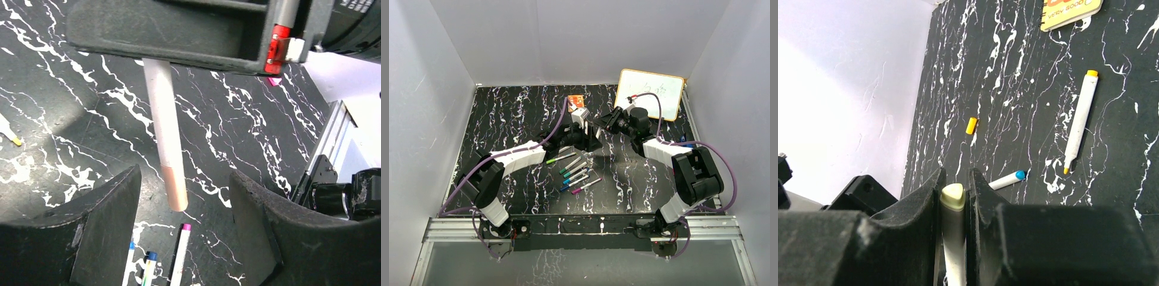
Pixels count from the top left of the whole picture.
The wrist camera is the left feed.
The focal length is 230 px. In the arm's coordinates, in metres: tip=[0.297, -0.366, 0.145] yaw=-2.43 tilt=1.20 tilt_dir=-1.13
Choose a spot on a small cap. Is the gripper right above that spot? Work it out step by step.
Small cap: at (186, 227)
Where the gripper would land: (118, 186)
Error right in the image: about 0.085 m
Error up in the image: about -0.047 m
Image right, in the arm's axes = (cos(yaw), sin(yaw)) = (cos(-2.43), sin(-2.43)) = (-0.757, -0.653)
Image up, in the arm's axes = (-sin(yaw), cos(yaw)) = (0.653, -0.757)
Move = error right * image right + error up * image up = 0.085 * (-0.757, -0.653) + (-0.047) * (0.653, -0.757) = (-0.095, -0.020) m
Target = tip + move = (0.297, -0.366) + (-0.095, -0.020) = (0.202, -0.386) m
Length of the move = sqrt((-0.095)^2 + (-0.020)^2) = 0.097 m
Lined up (within 0.02 m)? 0.097 >= 0.02, so no
